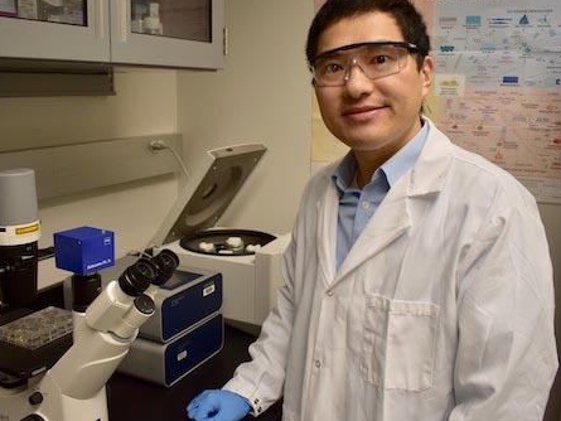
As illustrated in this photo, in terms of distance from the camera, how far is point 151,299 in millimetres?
930

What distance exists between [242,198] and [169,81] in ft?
1.68

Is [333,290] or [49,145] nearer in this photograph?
[333,290]

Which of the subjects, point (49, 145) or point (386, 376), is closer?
point (386, 376)

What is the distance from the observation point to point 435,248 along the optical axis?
102 centimetres

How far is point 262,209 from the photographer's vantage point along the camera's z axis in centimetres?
208

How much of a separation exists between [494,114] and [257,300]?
2.92ft

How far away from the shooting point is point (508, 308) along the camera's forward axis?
3.05ft

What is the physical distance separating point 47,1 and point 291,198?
44.0 inches

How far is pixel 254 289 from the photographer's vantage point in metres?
1.52

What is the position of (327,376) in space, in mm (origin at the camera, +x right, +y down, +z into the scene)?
(89, 318, 1102)

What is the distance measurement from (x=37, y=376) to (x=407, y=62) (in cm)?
88

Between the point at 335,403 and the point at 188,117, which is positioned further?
the point at 188,117

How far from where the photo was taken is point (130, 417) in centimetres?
118

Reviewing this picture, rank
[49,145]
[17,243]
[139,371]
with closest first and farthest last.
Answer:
[17,243], [139,371], [49,145]

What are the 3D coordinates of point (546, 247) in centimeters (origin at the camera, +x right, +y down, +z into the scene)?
(45, 6, 100)

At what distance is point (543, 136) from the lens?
167 centimetres

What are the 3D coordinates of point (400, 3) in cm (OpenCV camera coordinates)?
(23, -39, 109)

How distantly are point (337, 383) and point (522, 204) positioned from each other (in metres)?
0.47

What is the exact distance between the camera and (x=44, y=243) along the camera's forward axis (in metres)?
1.62

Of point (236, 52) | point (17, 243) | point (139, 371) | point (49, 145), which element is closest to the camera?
point (17, 243)

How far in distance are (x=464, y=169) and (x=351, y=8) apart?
1.20 feet

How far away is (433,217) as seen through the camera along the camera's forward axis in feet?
3.43
